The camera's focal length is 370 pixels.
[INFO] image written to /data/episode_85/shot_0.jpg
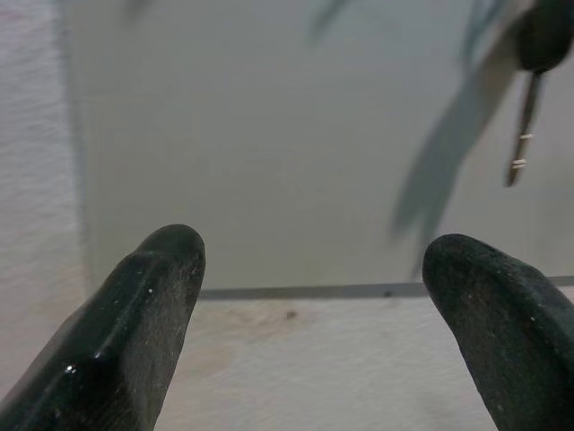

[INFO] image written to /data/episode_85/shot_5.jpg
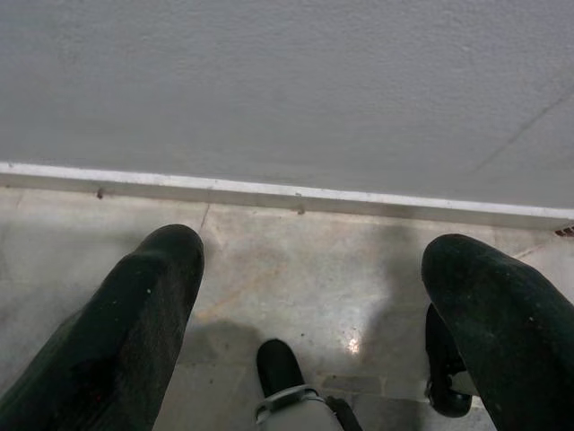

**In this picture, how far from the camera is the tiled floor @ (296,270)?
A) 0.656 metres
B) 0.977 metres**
A

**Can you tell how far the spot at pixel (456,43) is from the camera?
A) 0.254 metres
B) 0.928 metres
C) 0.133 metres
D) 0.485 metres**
A

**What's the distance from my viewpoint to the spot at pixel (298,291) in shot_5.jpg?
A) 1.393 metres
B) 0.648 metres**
B

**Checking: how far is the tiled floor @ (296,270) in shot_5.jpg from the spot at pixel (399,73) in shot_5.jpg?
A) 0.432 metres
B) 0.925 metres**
A

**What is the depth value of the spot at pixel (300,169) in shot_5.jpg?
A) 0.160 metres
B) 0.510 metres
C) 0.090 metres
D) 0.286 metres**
B

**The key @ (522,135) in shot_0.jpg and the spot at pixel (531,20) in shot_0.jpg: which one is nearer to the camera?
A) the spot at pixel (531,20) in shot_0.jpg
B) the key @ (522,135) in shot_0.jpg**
A

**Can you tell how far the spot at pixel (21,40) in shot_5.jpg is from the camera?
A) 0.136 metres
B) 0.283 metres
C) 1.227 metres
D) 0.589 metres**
B

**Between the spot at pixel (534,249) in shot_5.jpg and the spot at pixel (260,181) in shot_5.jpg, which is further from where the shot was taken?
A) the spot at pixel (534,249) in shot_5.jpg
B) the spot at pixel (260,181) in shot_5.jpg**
A

